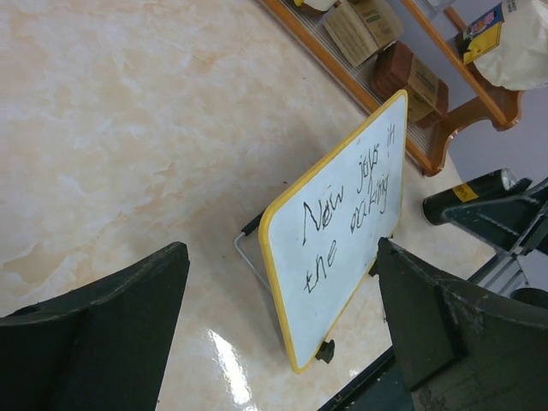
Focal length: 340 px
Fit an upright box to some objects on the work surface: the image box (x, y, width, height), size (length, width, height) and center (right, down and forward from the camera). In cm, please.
1. whiteboard with yellow frame: [259, 91, 149, 282]; [28.4, 16.0, 14.7]; [8.0, 2.2, 38.1] cm

